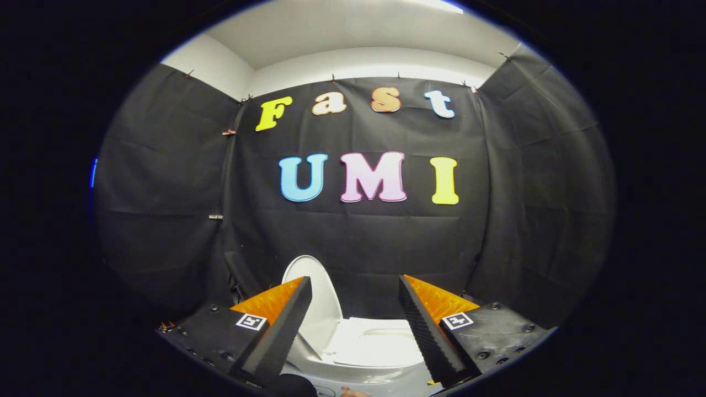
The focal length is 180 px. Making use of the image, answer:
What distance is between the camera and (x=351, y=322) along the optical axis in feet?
2.020

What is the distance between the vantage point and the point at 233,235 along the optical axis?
1.065 meters

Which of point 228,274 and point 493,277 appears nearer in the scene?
point 493,277

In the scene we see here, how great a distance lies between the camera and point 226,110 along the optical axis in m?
1.048

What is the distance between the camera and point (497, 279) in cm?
72.8

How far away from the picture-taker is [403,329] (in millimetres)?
549

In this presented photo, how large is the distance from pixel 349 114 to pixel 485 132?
3.137 feet

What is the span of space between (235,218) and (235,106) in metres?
1.187

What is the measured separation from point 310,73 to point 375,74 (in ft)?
2.003

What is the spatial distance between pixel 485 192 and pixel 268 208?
1360 mm

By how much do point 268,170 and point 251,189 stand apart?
0.629 feet

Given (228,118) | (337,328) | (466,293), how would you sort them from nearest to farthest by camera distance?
1. (337,328)
2. (466,293)
3. (228,118)

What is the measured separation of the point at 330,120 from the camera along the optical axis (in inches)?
42.44

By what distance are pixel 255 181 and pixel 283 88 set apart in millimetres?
1021

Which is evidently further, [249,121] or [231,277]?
[249,121]

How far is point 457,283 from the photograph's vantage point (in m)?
0.904

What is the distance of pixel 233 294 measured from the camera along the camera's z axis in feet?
3.331

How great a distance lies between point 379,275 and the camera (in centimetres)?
92.6

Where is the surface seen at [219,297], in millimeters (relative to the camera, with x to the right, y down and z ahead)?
(-1059, 803, 893)

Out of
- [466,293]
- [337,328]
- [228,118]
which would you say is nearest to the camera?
[337,328]

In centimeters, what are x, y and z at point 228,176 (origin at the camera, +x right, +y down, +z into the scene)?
(-98.8, -26.0, 110.6)

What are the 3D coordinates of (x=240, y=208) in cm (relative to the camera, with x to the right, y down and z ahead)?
(-82.4, 1.8, 107.8)
